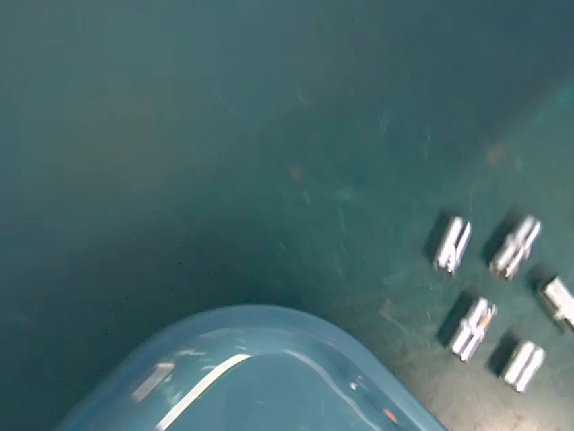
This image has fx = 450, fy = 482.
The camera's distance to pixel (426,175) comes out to 20.2 centimetres.
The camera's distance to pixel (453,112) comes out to 20.5 centimetres.
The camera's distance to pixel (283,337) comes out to 19.7 centimetres.
